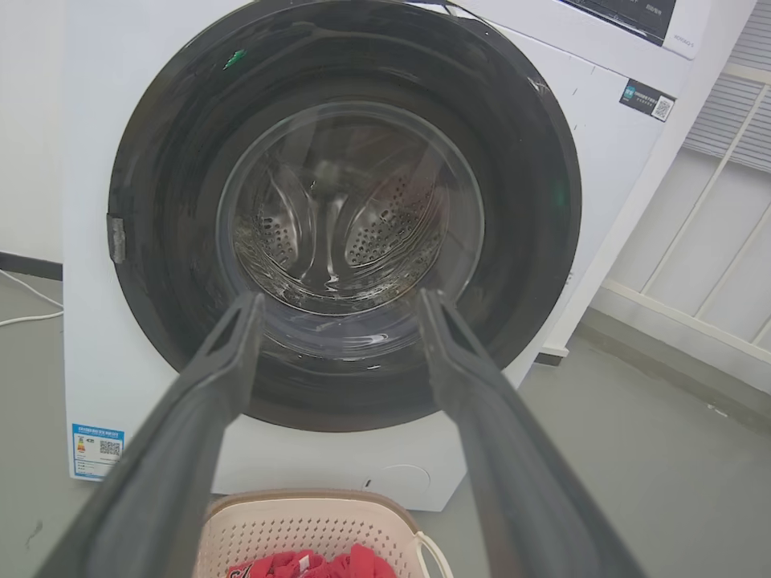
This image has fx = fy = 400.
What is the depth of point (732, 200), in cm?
149.6
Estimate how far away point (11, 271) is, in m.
1.017
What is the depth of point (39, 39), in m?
0.796
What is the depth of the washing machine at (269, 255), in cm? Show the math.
Physical size: about 61.6 cm
Edges: (64, 255), (593, 255)
Size in the image = 593 - 64 = 529 px
Distance = focal length * physical size / size in the image = 400 * 61.6 / 529 = 46.6 cm
